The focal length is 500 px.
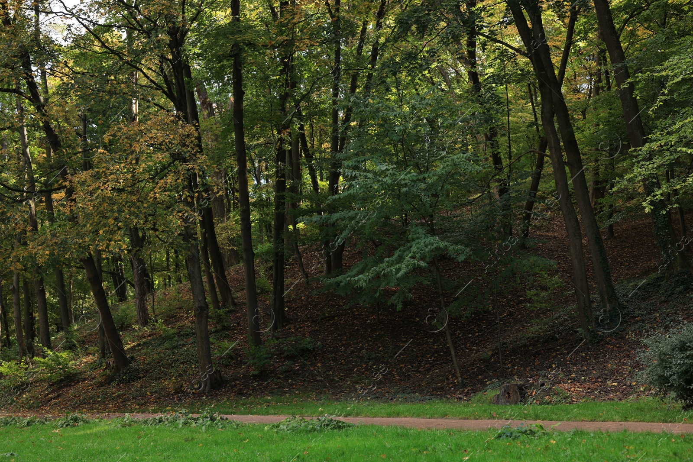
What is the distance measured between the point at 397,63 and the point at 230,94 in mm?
16141

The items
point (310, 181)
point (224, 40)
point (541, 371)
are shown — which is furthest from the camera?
point (310, 181)

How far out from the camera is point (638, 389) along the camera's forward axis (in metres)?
8.99

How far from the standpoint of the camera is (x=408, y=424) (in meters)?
8.40

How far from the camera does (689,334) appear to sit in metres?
6.78

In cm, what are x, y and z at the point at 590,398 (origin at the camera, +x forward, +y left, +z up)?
(906, -441, -303)

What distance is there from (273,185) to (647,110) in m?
13.8

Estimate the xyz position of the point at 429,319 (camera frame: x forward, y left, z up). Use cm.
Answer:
(1719, -284, -303)

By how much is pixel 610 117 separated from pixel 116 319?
2293cm

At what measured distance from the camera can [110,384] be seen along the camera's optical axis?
1612 centimetres

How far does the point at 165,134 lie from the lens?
12438mm

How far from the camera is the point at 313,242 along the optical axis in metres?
17.6

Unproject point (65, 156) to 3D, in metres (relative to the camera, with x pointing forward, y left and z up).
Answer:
(15.06, 8.45, 2.24)

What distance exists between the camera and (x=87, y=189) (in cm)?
1154

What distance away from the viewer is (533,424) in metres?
7.05

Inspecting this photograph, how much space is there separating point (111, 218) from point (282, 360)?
23.1 ft

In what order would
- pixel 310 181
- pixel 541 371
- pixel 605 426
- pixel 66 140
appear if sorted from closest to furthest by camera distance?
1. pixel 605 426
2. pixel 541 371
3. pixel 66 140
4. pixel 310 181

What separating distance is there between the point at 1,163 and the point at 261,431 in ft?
55.9

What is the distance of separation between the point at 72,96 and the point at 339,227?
8271mm

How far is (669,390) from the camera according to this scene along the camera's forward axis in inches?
275

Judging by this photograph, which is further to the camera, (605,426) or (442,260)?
(442,260)

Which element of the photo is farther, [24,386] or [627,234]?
[627,234]

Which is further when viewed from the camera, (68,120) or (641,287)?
(68,120)
